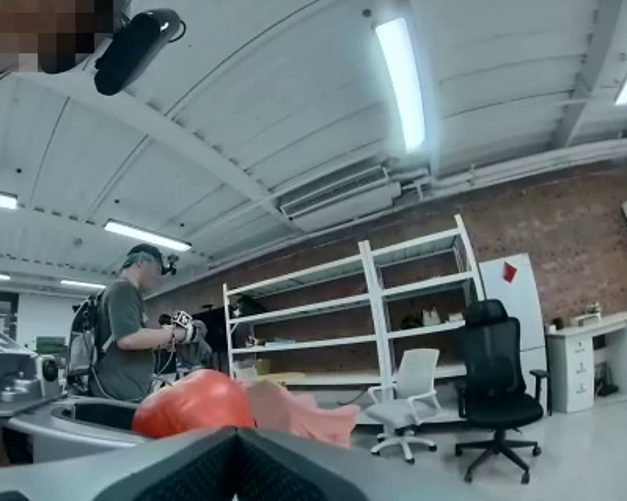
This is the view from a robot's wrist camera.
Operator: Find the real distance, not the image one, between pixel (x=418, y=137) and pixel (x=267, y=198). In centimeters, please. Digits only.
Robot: 145.3
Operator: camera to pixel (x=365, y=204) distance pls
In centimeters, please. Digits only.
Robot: 280.9
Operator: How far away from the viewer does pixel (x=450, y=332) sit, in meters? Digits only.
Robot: 2.305
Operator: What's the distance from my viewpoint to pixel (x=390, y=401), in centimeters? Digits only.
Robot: 178.3
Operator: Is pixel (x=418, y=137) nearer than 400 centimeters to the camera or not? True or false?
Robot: True.
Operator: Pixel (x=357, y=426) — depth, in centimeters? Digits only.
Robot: 204.5
